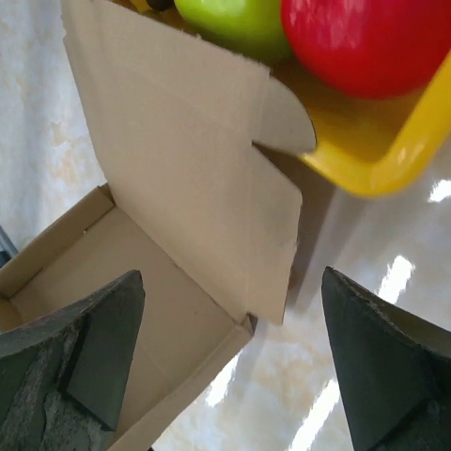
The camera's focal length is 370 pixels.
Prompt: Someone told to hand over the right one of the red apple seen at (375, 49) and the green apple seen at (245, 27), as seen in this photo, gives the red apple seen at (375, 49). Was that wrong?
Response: No.

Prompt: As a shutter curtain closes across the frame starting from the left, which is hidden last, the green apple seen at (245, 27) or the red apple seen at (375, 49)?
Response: The red apple.

